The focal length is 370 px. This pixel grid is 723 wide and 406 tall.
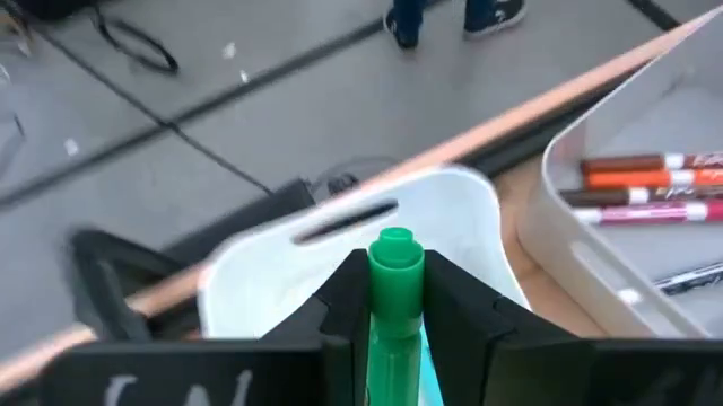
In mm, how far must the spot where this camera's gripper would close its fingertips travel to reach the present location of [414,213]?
84

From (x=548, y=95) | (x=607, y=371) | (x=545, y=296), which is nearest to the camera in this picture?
(x=607, y=371)

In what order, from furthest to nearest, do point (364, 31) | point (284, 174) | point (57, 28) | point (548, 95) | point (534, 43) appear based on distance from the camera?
point (57, 28), point (364, 31), point (534, 43), point (284, 174), point (548, 95)

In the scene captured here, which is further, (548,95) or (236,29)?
(236,29)

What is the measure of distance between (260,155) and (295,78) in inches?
13.80

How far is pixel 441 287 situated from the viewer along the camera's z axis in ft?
0.270

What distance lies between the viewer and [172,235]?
1.209 m

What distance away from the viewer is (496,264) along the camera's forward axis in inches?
7.19

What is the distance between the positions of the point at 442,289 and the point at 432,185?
0.315 feet

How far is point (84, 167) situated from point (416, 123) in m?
1.255

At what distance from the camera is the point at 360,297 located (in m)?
0.075

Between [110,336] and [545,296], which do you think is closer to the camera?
[110,336]

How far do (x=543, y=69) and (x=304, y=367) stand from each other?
58.93 inches

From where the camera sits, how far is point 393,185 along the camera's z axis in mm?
171

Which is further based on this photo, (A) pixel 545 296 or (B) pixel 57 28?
(B) pixel 57 28

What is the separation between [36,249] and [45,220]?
111mm

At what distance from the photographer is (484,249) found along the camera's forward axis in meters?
0.191

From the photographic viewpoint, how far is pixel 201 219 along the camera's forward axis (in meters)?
1.218

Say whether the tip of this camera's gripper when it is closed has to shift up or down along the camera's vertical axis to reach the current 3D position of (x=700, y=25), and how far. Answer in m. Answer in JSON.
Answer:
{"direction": "up", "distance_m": 0.111}

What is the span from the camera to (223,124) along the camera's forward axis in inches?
53.56

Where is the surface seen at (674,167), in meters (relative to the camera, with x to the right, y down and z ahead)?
(0.194, -0.024, 0.226)

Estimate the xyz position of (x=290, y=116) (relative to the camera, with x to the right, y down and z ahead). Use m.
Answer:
(-0.269, -0.329, 1.338)

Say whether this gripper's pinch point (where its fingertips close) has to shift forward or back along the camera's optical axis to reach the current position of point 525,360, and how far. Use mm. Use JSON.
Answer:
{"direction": "back", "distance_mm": 61}

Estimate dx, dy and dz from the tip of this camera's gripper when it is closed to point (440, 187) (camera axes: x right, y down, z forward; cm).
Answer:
(2.5, -2.8, 6.3)

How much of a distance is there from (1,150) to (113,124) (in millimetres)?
479

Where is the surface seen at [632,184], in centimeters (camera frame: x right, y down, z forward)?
(16.6, -1.4, 22.4)

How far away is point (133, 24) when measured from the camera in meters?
1.635
